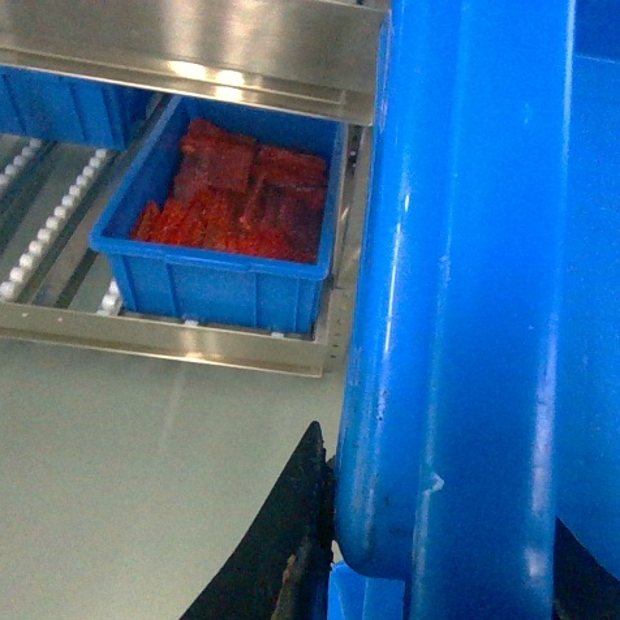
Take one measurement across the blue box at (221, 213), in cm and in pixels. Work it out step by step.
Actual span: about 34.7 cm
Edges: (113, 197), (333, 230)
Span in pixels = sqrt((333 - 113)^2 + (230 - 197)^2) = 222 px
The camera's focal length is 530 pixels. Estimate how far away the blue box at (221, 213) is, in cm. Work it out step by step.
Distance = focal length * actual span / span in pixels = 530 * 34.7 / 222 = 82.8 cm
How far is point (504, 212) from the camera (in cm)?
6.6
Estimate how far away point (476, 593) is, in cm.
6.1
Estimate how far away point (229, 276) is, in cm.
80.9
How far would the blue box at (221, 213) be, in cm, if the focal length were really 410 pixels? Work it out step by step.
Distance = focal length * actual span / span in pixels = 410 * 34.7 / 222 = 64.1 cm
